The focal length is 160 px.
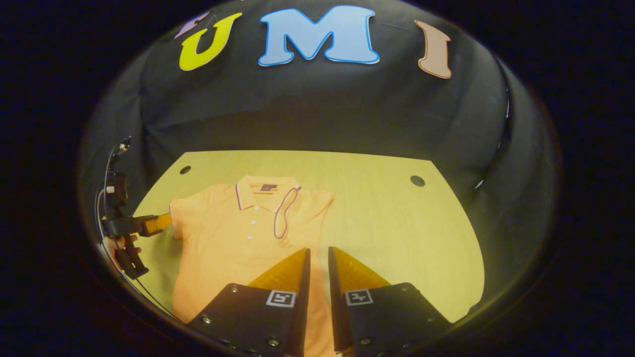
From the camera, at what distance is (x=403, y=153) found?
1.804ft

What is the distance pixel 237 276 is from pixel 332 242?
0.207m

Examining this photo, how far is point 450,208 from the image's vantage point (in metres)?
0.353

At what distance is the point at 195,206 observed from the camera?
34.5cm

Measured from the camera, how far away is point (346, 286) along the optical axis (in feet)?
0.265

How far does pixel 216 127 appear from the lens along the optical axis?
48.8cm

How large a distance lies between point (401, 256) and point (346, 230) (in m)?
0.139

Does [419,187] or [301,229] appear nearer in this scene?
[301,229]

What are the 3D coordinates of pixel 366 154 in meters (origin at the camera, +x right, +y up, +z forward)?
(0.179, 0.117, 0.567)

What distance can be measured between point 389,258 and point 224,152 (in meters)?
0.700

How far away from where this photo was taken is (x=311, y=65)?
0.334 m

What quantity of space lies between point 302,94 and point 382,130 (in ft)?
0.957

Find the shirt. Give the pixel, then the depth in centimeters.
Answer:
(223, 243), 27.7 centimeters

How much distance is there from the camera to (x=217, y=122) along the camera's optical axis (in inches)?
18.58

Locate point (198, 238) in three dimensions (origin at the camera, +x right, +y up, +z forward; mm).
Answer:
(-282, -150, 272)

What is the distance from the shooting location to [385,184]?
442 millimetres

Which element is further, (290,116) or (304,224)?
(290,116)

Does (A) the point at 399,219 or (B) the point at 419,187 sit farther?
(B) the point at 419,187
